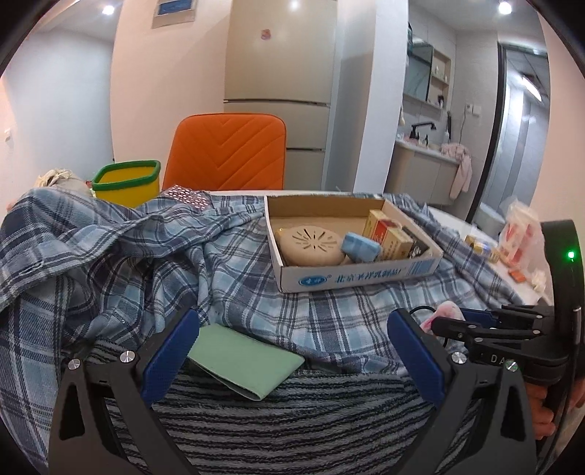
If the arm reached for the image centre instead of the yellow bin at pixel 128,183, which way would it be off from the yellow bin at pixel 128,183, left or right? Right
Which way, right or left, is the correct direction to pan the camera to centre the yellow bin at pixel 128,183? Left
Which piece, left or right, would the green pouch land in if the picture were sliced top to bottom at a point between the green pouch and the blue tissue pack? Left
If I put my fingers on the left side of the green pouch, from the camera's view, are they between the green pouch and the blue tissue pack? No
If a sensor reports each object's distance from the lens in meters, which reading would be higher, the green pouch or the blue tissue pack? The blue tissue pack
